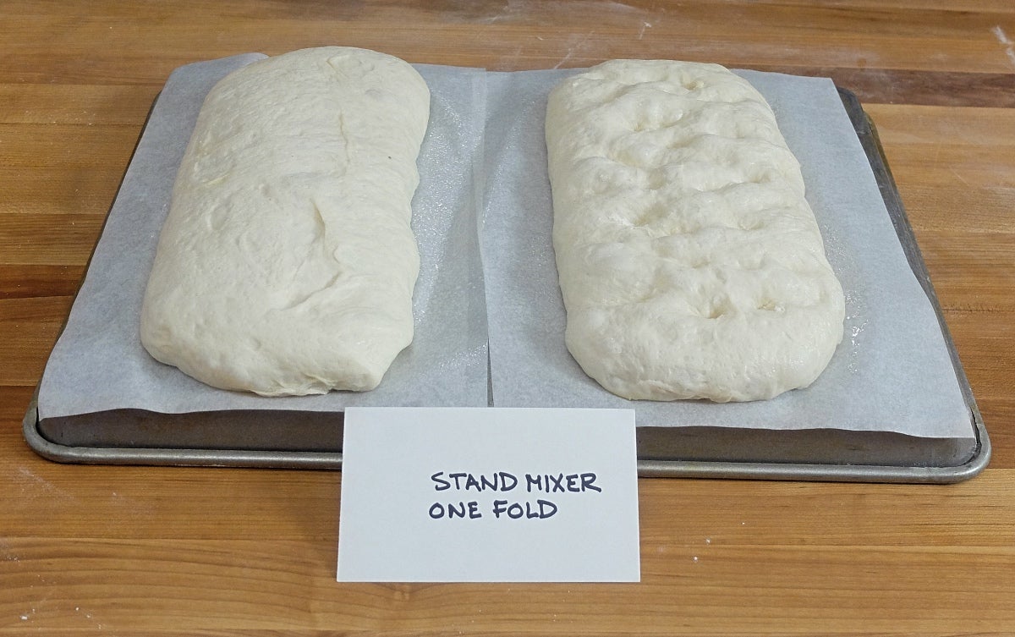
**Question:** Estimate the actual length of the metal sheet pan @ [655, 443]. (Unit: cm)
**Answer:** 44.4

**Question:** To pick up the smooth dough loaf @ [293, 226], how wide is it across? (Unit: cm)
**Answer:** 13.0

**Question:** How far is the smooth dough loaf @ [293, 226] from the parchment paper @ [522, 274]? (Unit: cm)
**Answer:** 12.4

